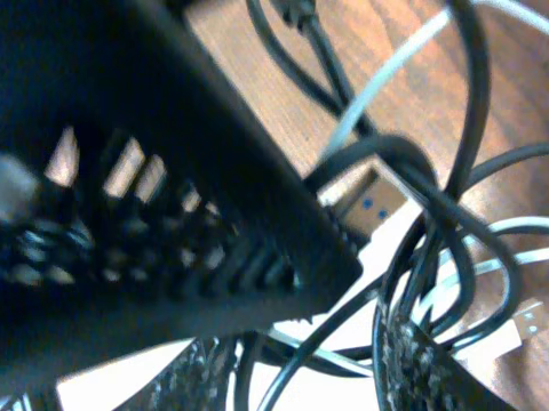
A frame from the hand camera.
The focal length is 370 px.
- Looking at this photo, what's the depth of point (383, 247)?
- 18.3 centimeters
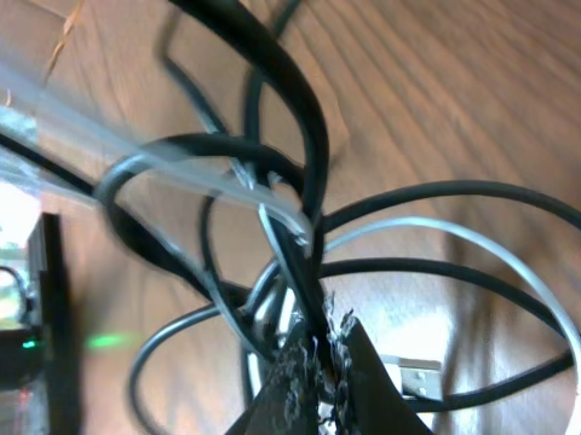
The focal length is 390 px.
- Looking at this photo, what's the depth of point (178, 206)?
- 34.3 centimeters
